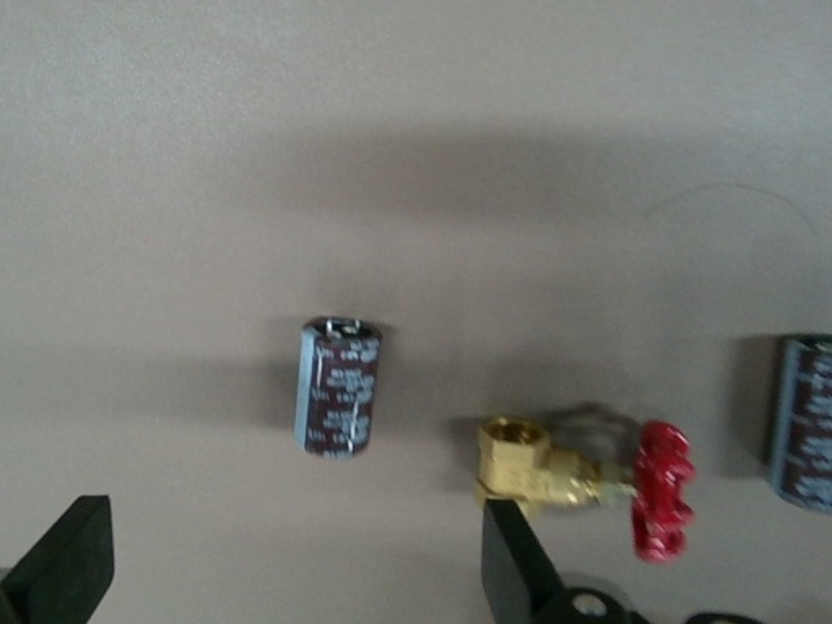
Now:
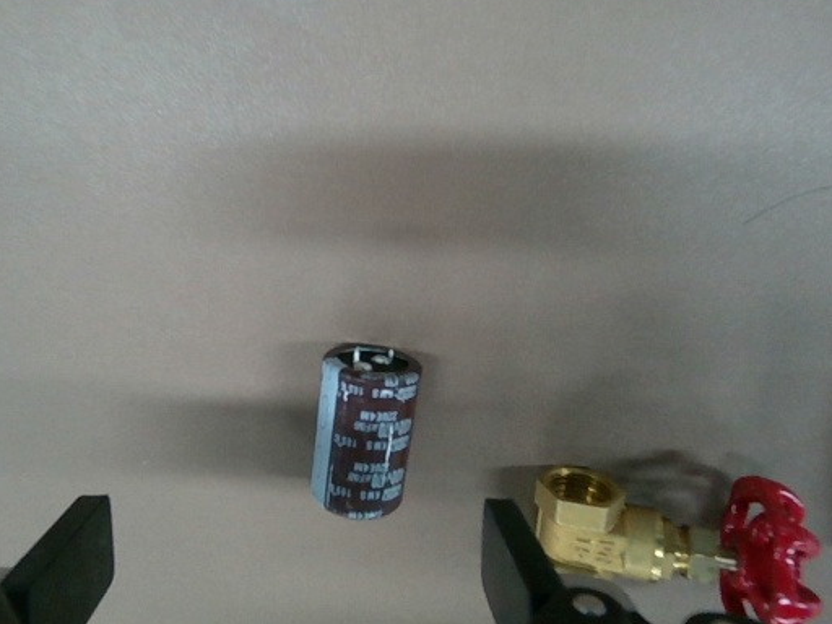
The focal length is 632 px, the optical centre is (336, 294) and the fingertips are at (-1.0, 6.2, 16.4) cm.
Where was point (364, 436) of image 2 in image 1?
[335, 390]
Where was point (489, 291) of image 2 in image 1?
[439, 271]
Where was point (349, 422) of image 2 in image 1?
[323, 380]
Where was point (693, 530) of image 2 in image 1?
[603, 465]
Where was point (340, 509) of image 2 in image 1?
[317, 449]
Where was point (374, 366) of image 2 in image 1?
[344, 334]
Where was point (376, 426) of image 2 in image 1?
[344, 382]
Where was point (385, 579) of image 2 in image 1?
[357, 509]
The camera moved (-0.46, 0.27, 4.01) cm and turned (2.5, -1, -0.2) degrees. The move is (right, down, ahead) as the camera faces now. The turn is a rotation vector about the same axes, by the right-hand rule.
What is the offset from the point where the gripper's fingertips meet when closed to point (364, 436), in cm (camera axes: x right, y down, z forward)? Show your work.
In image 1: (335, 390)
Lens distortion: small
Corrected for the turn = (335, 390) rotated by (-2.5, 1, 0.2) degrees = (346, 418)
Shift in x = 346 - 364 = -18 px
Pixels from centre = 346 - 336 = 10 px
Depth = (focal length × move right - pixels from centre × move ahead) / shift = (632 × (-0.46) - 10 × 4.01) / (-18) = (-290.72 - 40.1) / (-18) = -330.82 / (-18) = 18.4 cm
Right of the camera = (x - centre x) × depth / focal length = (364 - 336) × 18.4 / 632 = 0.8 cm
Down from the camera = (y - centre y) × depth / focal length = (436 - 294) × 18.4 / 632 = 4.1 cm
From the fingertips = (right, down, depth) - fingertips = (0.8, 4.1, 18.4) - (-1.0, 6.2, 16.4) = (1.8, -2.1, 2.0) cm
Is that point where the fingertips would close? no
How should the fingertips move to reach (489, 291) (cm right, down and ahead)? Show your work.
In image 1: (439, 271)
Lens distortion: small
Corrected for the turn = (439, 271) rotated by (-2.5, 1, 0.2) degrees = (450, 299)
Shift in x = 450 - 489 = -39 px
Pixels from centre = 450 - 336 = 114 px
Depth = (focal length × move right - pixels from centre × move ahead) / shift = (632 × (-0.46) - 114 × 4.01) / (-39) = (-290.72 - 457.14) / (-39) = -747.86 / (-39) = 19.2 cm
Right of the camera = (x - centre x) × depth / focal length = (489 - 336) × 19.2 / 632 = 4.6 cm
Down from the camera = (y - centre y) × depth / focal length = (291 - 294) × 19.2 / 632 = -0.1 cm
From the fingertips = (right, down, depth) - fingertips = (4.6, -0.1, 19.2) - (-1.0, 6.2, 16.4) = (5.6, -6.3, 2.8) cm
Is that point where the fingertips would close? no
